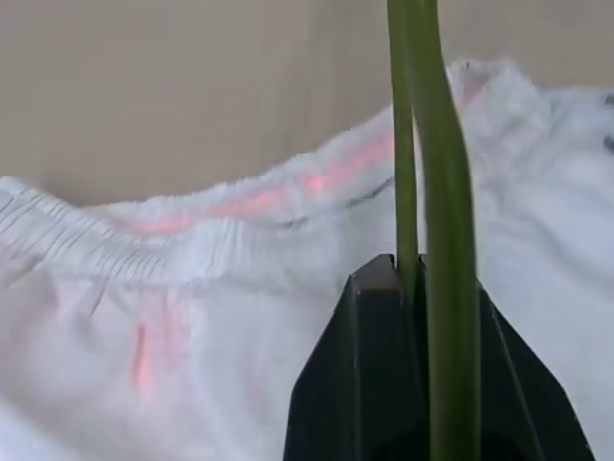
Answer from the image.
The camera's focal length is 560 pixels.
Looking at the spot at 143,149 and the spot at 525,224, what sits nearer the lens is the spot at 525,224.
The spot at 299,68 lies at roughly 25 cm from the camera.
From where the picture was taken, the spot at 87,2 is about 30 cm away.
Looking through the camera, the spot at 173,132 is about 25 cm away.
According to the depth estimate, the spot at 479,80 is 20 cm from the camera.
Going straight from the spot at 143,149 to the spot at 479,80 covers 14 cm.
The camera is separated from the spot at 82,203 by 24 cm.
